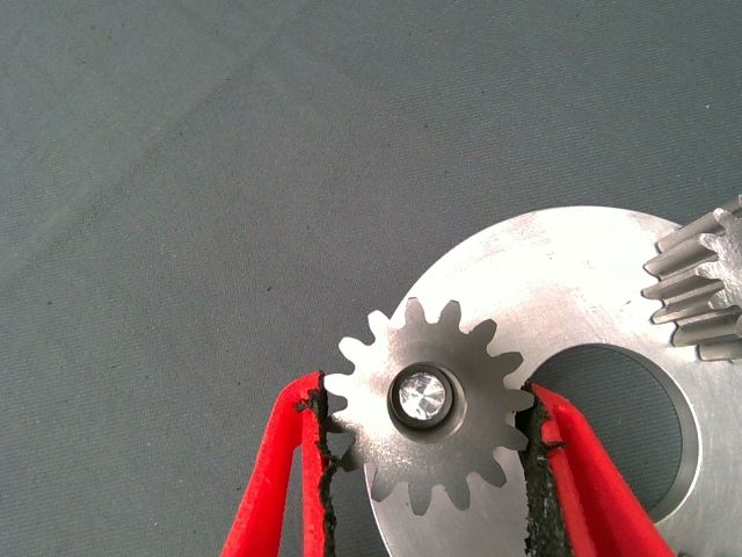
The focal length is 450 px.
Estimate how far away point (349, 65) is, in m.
0.161
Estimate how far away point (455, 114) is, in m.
0.155
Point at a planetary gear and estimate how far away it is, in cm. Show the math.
Position in the image: (428, 404)
Endpoints: (411, 298), (448, 496)
Size in the image = sqrt((448 - 411)**2 + (496 - 298)**2) = 201 px
Actual size ~ 3.7 cm
Distance from the camera = focal length * actual size / size in the image = 450 * 3.7 / 201 = 8.3 cm
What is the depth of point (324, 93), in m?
0.159
